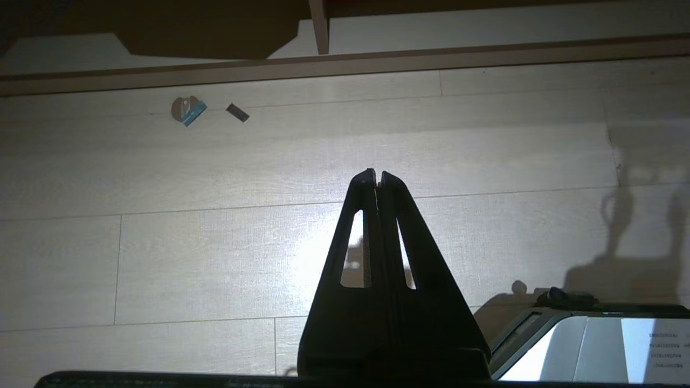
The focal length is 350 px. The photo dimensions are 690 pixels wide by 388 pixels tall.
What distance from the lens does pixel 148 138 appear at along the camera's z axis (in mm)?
675

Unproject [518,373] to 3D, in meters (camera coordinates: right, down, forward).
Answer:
(0.183, 0.189, 0.369)

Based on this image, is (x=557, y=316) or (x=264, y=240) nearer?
(x=557, y=316)

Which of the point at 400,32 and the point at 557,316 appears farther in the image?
the point at 400,32

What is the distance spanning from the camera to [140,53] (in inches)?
24.54

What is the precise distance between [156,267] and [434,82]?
2.057 feet

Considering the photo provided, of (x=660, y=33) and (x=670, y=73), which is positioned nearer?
(x=660, y=33)

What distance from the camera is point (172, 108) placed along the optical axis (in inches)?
26.87

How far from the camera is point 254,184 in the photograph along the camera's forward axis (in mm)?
654

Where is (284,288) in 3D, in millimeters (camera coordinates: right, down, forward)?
(-109, 163, 618)

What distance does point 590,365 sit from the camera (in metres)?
0.362

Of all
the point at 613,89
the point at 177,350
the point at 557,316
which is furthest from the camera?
the point at 613,89

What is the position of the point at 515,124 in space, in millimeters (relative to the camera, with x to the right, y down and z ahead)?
(319, -135, 665)

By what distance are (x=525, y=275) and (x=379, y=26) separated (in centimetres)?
51.1

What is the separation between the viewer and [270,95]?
0.683m

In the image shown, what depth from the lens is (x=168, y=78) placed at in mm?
653

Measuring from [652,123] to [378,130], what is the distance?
0.520 meters

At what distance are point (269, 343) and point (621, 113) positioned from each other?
777 millimetres

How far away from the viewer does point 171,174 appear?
66.2 cm

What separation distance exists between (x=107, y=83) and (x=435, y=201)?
0.657 metres

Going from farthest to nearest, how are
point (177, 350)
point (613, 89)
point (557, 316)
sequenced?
point (613, 89)
point (177, 350)
point (557, 316)

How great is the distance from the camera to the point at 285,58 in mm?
618
